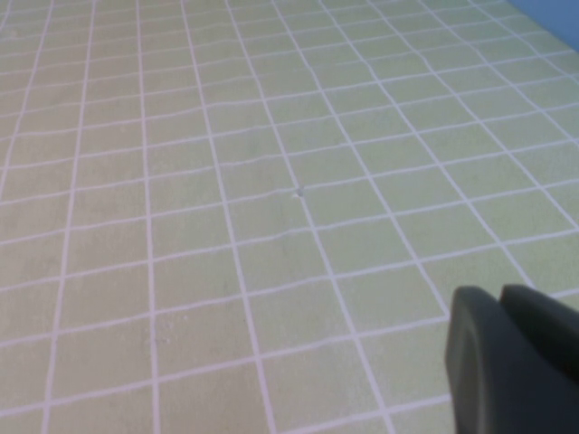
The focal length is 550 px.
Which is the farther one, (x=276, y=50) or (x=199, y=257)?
(x=276, y=50)

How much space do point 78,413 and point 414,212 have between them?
214 millimetres

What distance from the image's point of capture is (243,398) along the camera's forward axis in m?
0.251

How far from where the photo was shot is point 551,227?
12.67 inches

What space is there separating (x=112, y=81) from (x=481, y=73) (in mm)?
308

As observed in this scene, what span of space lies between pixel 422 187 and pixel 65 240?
223 millimetres

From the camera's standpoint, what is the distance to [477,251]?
0.310 m

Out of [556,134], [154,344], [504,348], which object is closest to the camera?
[504,348]

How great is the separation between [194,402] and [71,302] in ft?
0.315

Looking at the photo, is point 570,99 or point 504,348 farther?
point 570,99

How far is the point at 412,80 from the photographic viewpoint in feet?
1.467

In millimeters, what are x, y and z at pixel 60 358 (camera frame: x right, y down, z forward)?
(-112, 64, 272)

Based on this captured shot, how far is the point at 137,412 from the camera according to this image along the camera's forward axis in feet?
0.817

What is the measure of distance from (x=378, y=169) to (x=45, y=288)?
21.7cm

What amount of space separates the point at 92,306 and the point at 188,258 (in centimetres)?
5.7

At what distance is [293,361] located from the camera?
0.265 metres

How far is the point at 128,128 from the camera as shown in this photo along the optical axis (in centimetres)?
41.9

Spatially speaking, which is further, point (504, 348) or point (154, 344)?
point (154, 344)

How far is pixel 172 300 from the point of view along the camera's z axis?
29.5 centimetres

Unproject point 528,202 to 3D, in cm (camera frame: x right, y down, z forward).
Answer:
(14.7, -1.6, 33.8)

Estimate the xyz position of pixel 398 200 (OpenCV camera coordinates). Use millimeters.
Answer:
(69, -18, 345)

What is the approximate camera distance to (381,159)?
1.232ft

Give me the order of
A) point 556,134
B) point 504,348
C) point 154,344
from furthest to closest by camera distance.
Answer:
point 556,134 → point 154,344 → point 504,348
